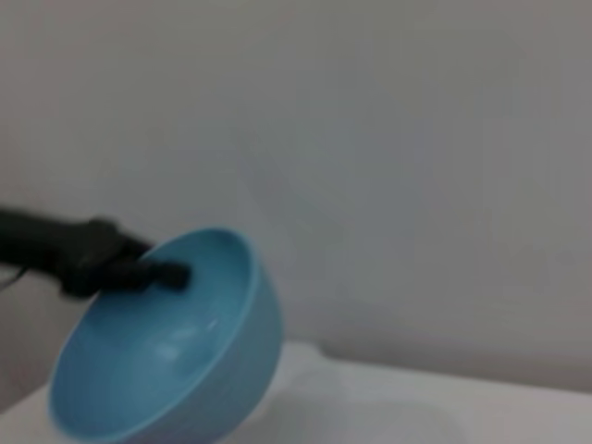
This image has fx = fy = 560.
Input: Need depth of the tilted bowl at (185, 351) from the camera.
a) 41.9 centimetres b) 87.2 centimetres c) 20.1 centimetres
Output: a) 41.9 centimetres
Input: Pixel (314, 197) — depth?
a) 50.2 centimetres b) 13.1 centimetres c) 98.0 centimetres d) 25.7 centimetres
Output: a) 50.2 centimetres
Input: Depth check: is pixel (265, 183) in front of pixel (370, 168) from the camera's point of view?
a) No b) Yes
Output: a) No
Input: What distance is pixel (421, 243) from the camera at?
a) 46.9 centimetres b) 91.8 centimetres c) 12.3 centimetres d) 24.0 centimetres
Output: a) 46.9 centimetres
